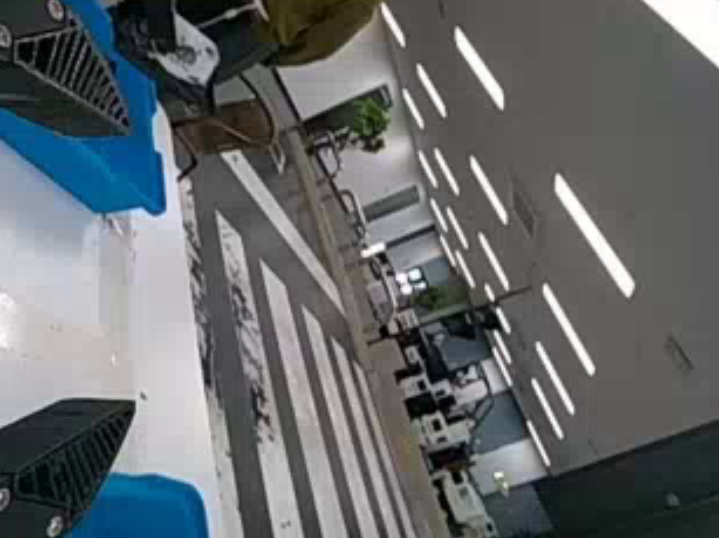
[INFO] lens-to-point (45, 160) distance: 48 centimetres.
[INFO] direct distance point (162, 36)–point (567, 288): 615 centimetres.
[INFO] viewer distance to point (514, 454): 1090 centimetres.
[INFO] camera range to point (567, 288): 606 centimetres.
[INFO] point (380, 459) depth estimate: 557 centimetres.
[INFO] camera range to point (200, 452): 60 centimetres.
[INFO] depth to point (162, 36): 50 centimetres.
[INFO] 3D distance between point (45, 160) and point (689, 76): 317 centimetres.
